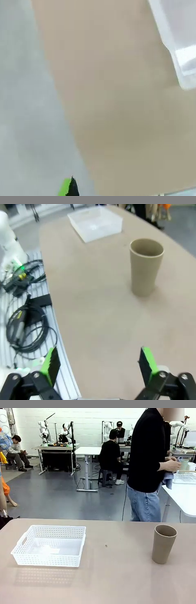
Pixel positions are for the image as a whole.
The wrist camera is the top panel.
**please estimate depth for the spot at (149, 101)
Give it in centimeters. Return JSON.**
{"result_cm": 38.9}

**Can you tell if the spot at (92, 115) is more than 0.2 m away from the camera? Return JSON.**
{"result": true}

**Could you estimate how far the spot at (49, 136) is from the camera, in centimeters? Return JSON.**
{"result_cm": 147.4}

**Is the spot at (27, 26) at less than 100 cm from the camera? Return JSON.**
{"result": false}

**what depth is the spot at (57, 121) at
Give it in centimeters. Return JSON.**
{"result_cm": 144.0}

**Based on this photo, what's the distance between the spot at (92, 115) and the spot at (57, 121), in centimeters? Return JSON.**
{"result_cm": 105.8}

